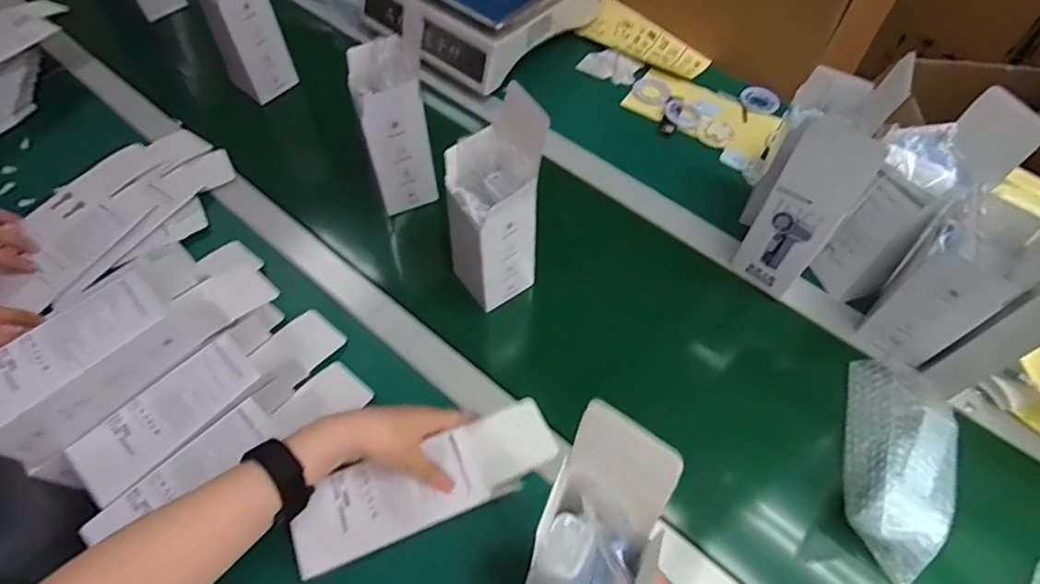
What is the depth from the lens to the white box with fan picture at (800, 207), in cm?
60.5
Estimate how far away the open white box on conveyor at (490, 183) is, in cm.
60.2
